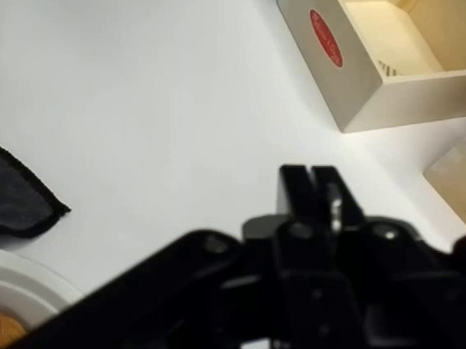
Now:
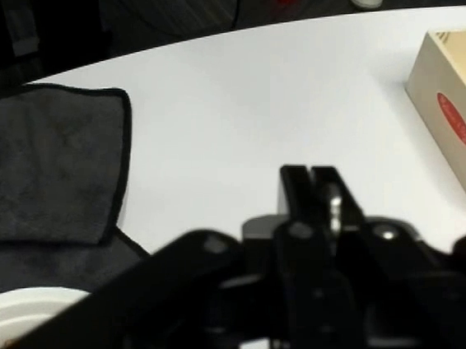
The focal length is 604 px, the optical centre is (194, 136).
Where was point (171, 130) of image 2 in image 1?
[40, 28]
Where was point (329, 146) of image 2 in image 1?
[207, 58]
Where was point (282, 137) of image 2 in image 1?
[158, 44]
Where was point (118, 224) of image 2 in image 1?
out of view
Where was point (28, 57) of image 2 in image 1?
out of view
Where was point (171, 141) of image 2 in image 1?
[40, 40]
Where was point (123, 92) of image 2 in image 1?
out of view
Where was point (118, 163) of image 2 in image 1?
out of view
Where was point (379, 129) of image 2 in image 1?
[253, 42]
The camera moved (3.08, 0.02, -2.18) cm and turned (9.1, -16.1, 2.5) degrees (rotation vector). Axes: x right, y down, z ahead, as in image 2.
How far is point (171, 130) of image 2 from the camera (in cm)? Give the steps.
In image 1: (40, 28)
Lens distortion: small
Corrected for the turn = (40, 28) rotated by (-9.1, 16.1, -2.5) degrees = (212, 130)
Parallax in x = 212 - 171 = 41 px
Pixels from centre = 212 - 194 = 18 px
Depth = (focal length * move right - pixels from centre * move ahead) / parallax = (604 * 3.08 - 18 * (-2.18)) / 41 = (1860.32 - (-39.24)) / 41 = 1899.56 / 41 = 46.3 cm
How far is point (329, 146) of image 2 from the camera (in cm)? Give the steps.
In image 1: (207, 58)
Lens distortion: small
Corrected for the turn = (207, 58) rotated by (-9.1, 16.1, -2.5) degrees = (380, 149)
Parallax in x = 380 - 329 = 51 px
Pixels from centre = 380 - 194 = 186 px
Depth = (focal length * move right - pixels from centre * move ahead) / parallax = (604 * 3.08 - 186 * (-2.18)) / 51 = (1860.32 - (-405.48)) / 51 = 2265.8 / 51 = 44.4 cm
